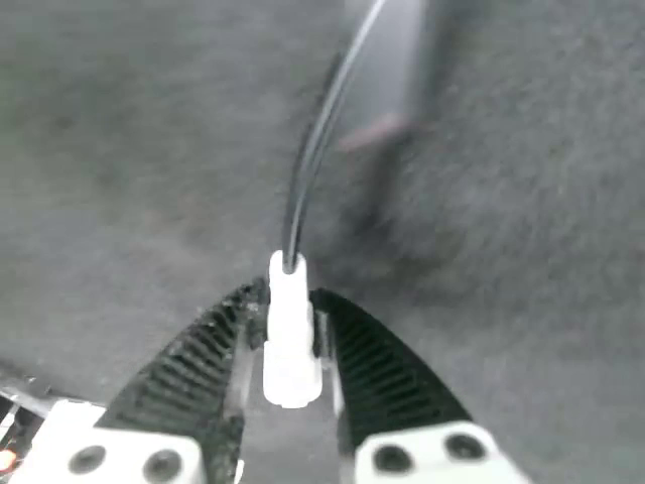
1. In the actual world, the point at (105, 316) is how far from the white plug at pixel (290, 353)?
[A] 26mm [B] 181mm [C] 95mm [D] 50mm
[C] 95mm
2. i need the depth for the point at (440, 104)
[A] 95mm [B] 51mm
[A] 95mm
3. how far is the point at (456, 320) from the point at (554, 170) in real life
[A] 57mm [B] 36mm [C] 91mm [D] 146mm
[A] 57mm
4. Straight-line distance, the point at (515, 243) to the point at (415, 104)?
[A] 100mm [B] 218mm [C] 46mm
[C] 46mm
